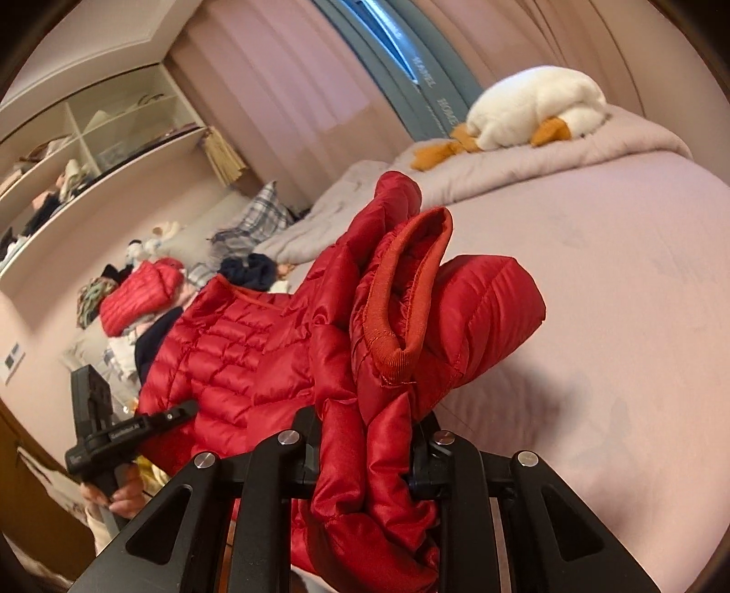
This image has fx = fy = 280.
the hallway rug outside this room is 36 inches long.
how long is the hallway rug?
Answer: the hallway rug is 36 inches long.
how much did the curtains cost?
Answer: the photo can't show what the curtains cost, so i can't tell.
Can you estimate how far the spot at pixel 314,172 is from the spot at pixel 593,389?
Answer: 1720 millimeters
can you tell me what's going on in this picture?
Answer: a gripper is holding up a piece of red quilted clothing beside a bed in a bedroom, with piles of clothes and shelves in the background.
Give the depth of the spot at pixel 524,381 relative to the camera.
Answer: 247 millimeters
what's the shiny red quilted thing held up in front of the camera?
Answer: it looks like a red puffer jacket.
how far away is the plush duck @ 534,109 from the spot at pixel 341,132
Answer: 1116 millimeters
